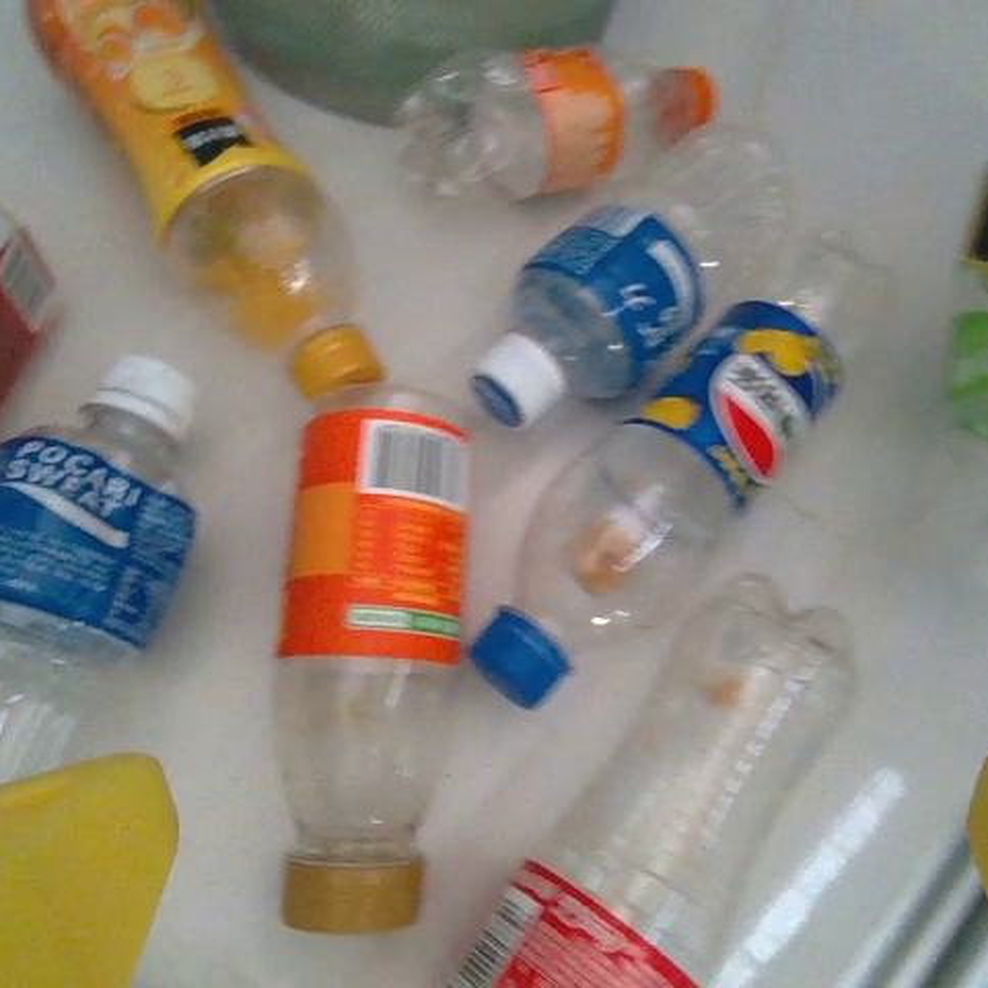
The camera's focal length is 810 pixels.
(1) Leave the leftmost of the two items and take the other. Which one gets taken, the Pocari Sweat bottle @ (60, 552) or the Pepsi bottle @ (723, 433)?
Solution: The Pepsi bottle.
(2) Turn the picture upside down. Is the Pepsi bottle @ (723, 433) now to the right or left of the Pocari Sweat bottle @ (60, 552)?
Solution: Left.
